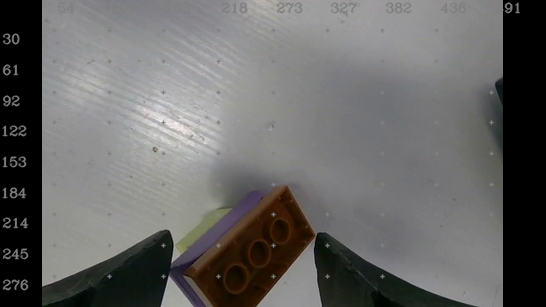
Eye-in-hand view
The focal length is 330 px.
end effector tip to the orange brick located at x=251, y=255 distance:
0.7 inches
